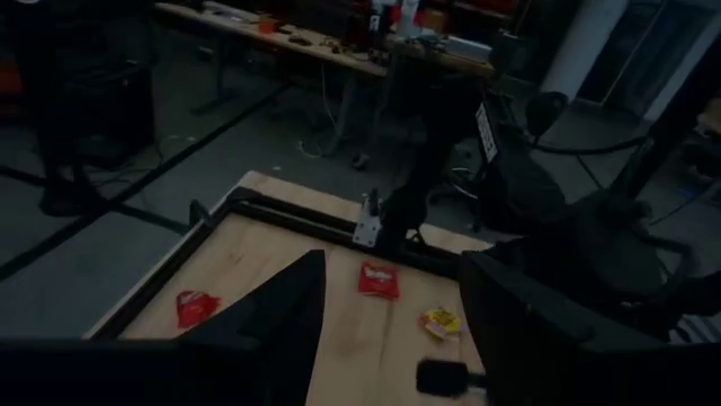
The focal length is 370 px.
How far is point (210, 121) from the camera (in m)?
2.968
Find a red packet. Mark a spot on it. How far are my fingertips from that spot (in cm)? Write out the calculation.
Where the fingertips would meet: pixel (396, 270), depth: about 11.0 cm
Red packet: pixel (196, 305), depth: about 58.5 cm
Forward = object depth - fingertip depth = 58.5 - 11.0 = 47.5 cm
Right of the fingertips: about -27.9 cm
Down from the fingertips: about 14.0 cm
Distance = sqrt(forward^2 + right^2 + down^2) = sqrt(47.5^2 + (-27.9)^2 + 14.0^2) = 56.8 cm
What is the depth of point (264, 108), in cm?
342.6
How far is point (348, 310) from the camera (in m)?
0.672
